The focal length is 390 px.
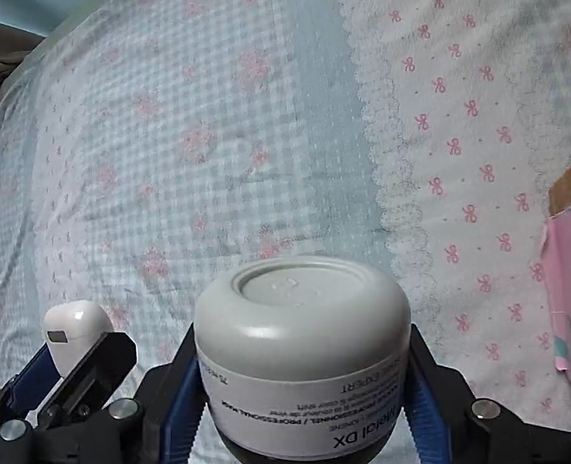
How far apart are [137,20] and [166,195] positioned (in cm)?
31.0

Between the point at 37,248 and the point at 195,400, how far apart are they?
66.4cm

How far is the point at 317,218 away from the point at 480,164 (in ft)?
0.535

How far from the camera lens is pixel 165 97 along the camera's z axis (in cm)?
47.8

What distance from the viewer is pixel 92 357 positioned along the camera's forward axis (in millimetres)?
135

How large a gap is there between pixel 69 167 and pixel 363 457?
0.632 meters

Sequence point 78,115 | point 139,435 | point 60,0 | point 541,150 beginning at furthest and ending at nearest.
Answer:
point 60,0 > point 78,115 > point 541,150 > point 139,435

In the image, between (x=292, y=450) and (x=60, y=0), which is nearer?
(x=292, y=450)

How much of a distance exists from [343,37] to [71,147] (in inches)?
18.20

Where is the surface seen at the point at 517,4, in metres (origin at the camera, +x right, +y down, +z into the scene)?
(0.229, -0.228, 0.289)

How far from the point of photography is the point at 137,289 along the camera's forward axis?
0.477 m

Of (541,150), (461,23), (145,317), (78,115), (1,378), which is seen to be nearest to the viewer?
(541,150)

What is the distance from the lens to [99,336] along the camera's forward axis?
14.3 centimetres

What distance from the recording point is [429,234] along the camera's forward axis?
32.9cm

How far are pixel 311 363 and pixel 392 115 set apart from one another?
0.322m

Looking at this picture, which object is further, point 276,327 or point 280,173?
point 280,173

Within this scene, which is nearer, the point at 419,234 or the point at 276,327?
the point at 276,327

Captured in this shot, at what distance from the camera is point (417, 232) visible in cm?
33.4

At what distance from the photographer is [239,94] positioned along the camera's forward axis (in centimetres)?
42.6

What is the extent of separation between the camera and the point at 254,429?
3.04 inches

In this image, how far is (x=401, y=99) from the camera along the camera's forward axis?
0.345 m

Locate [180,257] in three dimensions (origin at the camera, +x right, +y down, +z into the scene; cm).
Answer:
(-12.3, 3.0, 44.7)

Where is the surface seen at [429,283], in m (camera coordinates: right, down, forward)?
(0.126, 0.045, 0.325)
